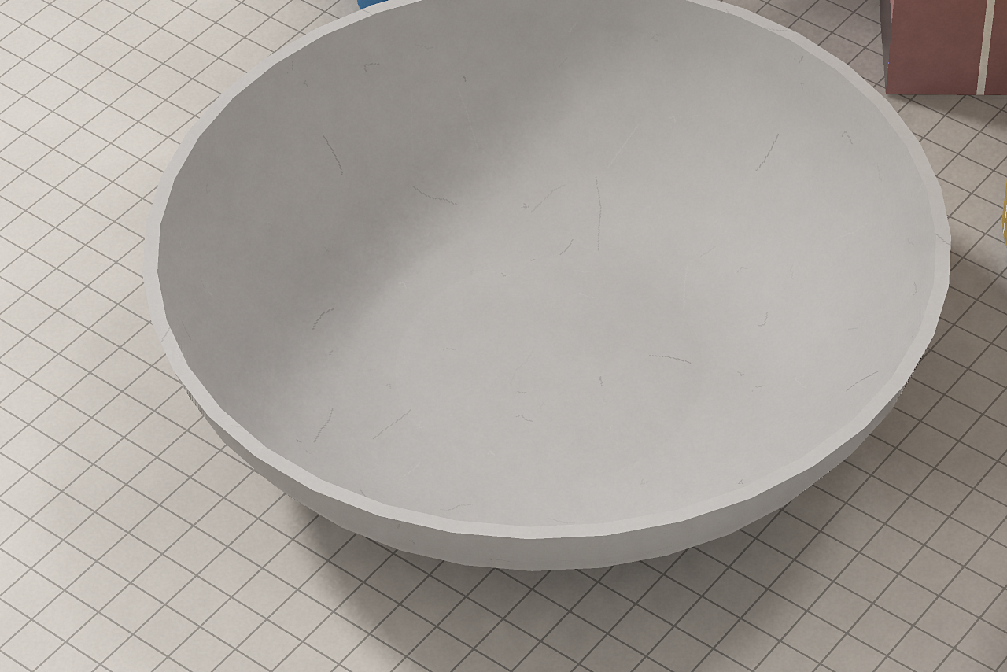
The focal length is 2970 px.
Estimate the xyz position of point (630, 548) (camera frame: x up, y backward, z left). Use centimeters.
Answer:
(-4.0, -55.5, -2.4)

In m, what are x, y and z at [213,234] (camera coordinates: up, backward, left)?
(0.022, -0.629, 0.061)

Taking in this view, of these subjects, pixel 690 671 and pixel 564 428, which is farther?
pixel 564 428

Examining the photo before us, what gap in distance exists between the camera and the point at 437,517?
55.1cm

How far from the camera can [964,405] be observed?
0.63 m

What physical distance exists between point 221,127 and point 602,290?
0.09 meters

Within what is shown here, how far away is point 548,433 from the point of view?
2.033ft

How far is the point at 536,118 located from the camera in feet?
2.19

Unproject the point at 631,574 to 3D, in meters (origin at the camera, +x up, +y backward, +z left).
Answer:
(-0.048, -0.598, -0.026)

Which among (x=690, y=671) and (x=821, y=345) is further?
(x=821, y=345)

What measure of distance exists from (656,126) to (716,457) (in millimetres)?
89

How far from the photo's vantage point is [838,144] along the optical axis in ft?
2.10

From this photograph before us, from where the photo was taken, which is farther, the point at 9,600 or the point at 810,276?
the point at 810,276

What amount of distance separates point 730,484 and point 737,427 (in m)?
0.02

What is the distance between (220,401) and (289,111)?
8.3cm

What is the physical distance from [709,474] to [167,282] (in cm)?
11.7

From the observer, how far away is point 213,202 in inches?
24.85

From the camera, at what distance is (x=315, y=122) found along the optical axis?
25.71 inches

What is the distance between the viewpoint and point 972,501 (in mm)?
609

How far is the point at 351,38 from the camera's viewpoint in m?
0.65
